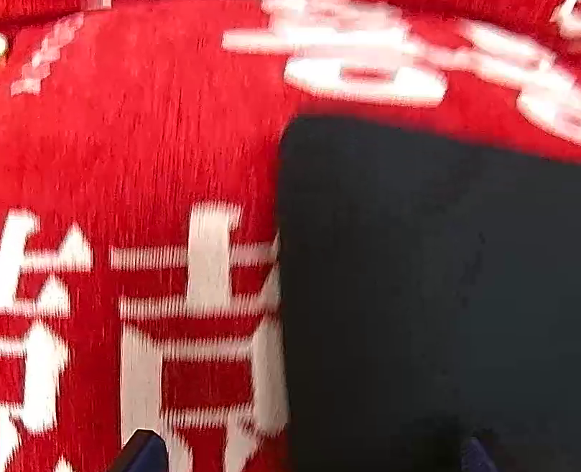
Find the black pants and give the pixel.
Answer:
[510,313]

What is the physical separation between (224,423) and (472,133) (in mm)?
244

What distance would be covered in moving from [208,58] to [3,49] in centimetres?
21.1

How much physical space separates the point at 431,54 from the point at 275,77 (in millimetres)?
147

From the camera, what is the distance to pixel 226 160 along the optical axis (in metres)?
0.24

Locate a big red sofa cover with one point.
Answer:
(180, 126)

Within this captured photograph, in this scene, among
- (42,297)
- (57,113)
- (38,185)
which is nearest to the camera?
(42,297)

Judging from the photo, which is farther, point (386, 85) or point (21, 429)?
point (386, 85)

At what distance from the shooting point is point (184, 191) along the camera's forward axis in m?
0.23

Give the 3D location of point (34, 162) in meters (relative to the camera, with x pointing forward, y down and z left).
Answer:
(0.240, -0.052, 0.157)

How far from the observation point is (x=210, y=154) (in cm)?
24.7

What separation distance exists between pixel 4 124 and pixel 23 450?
22.7 centimetres

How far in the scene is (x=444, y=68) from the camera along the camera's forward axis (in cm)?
33.6

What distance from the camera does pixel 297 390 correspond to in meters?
0.16

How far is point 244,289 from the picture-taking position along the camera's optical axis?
201 millimetres

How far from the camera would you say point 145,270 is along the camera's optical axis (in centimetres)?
20.2

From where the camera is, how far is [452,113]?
0.30 meters

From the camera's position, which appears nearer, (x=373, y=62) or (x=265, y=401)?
(x=265, y=401)

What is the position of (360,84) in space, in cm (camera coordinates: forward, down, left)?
(30.3, -11.0, -4.8)
